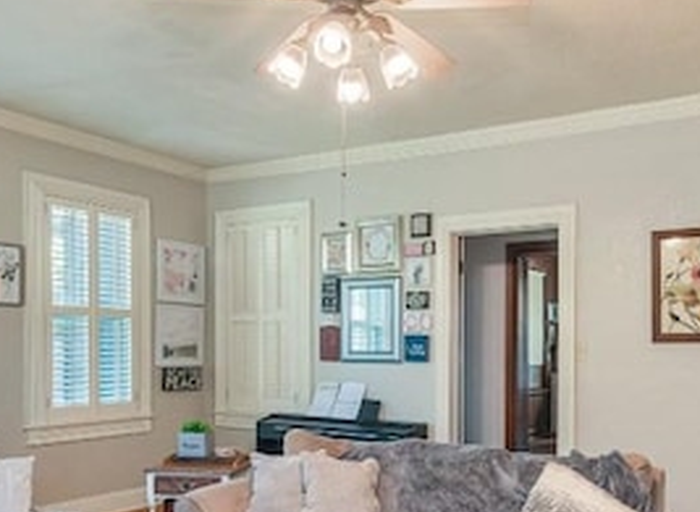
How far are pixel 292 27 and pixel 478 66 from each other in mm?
998

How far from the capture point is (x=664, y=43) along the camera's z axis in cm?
363

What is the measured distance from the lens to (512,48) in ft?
12.3

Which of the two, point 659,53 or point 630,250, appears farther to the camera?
point 630,250

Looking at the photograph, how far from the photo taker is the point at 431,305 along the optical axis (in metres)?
5.21

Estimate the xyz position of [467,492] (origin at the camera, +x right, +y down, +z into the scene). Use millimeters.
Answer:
(512, 1023, 3009)

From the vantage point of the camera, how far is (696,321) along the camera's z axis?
413 centimetres

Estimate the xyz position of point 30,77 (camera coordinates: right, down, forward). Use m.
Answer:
(-1.75, -0.94, 4.55)

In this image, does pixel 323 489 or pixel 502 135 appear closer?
pixel 323 489

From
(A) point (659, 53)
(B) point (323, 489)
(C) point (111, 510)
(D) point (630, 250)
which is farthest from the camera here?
(C) point (111, 510)

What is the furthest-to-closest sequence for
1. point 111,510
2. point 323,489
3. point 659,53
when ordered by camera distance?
point 111,510
point 659,53
point 323,489

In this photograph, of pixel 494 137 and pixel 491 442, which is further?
pixel 491 442

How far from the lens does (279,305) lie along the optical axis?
602cm

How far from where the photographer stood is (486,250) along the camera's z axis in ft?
20.5

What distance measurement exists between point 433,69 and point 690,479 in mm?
2837

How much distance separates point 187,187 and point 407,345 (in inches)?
94.2

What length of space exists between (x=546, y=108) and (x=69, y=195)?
3.33 metres

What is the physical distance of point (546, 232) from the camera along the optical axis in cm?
557

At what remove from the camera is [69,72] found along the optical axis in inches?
174

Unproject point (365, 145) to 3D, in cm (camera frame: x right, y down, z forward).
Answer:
(14, -75, 559)

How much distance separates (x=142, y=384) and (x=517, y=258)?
10.6 feet

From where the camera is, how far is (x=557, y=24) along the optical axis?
3476 millimetres

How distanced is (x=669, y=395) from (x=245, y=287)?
11.5 ft
